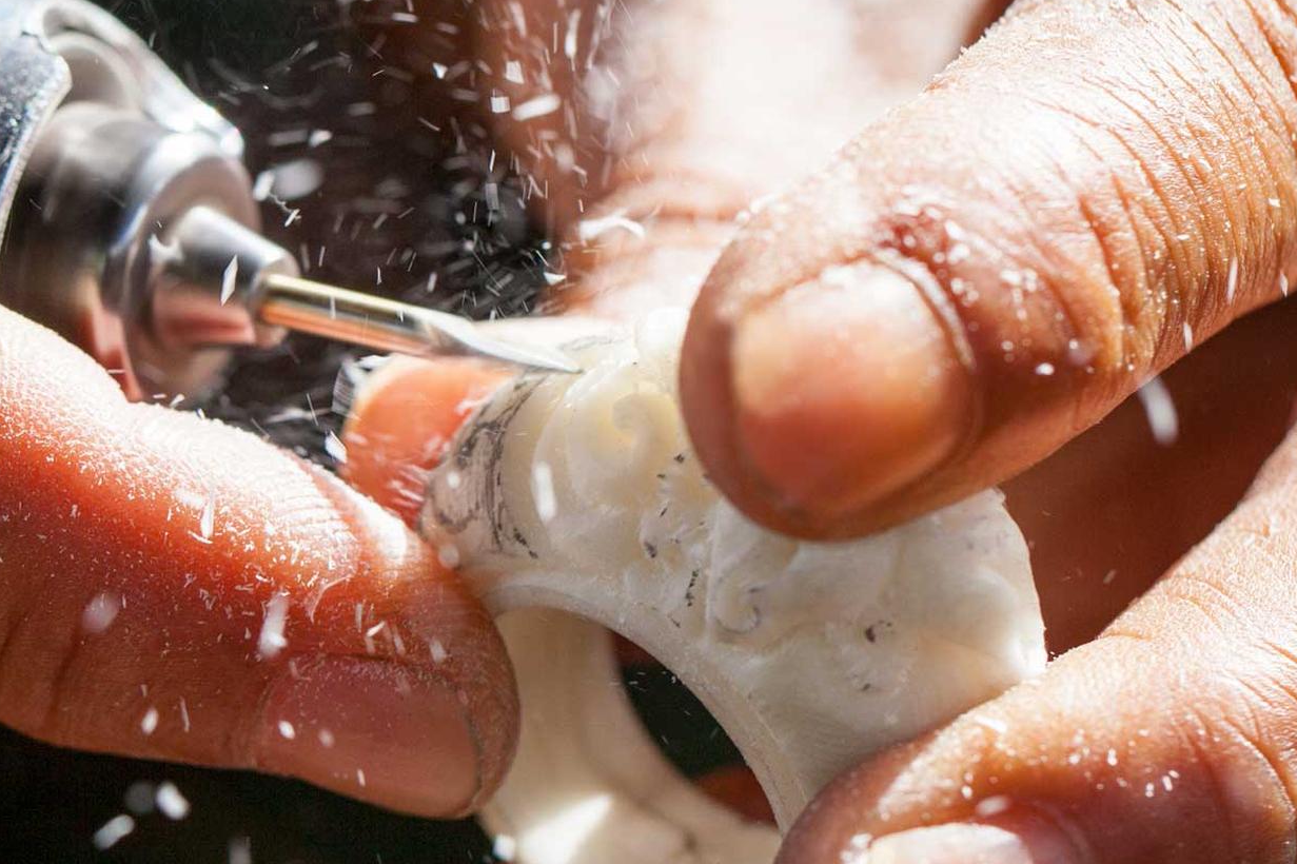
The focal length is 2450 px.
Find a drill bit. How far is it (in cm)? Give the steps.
Pixel: (391, 325)
Endpoints: (258, 295), (578, 367)
Size in pixels = sqrt((578 - 258)**2 + (367 - 295)**2) = 328 px
Real size ~ 1.8 cm
Distance from the camera = focal length * real size / size in pixels = 2450 * 1.8 / 328 = 13.4 cm
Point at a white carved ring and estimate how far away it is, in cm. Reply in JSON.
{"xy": [721, 624], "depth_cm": 13.0}
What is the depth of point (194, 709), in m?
0.145
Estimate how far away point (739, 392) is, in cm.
11.5
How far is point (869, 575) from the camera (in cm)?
12.7
